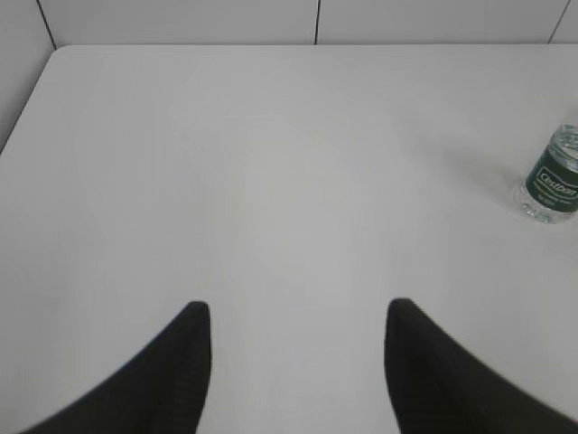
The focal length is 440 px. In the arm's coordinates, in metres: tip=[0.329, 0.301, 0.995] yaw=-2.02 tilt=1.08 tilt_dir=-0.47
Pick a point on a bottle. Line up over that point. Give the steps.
Bottle: pixel (548, 192)
Going straight down, the gripper lands: below the picture
Offset right in the picture: about 0.251 m
Offset up in the picture: about 0.239 m
Picture right, in the arm's axes = (cos(yaw), sin(yaw)) = (cos(-2.02), sin(-2.02)) = (-0.434, -0.901)
Picture up, in the arm's axes = (-sin(yaw), cos(yaw)) = (0.901, -0.434)
Move = offset right * picture right + offset up * picture up = 0.251 * (-0.434, -0.901) + 0.239 * (0.901, -0.434) = (0.106, -0.330) m
New position = tip + move = (0.329, 0.301) + (0.106, -0.330) = (0.435, -0.029) m
Length of the move = sqrt(0.106^2 + (-0.330)^2) = 0.347 m
Lined up before moving (within 0.02 m)? 0.347 >= 0.02, so no
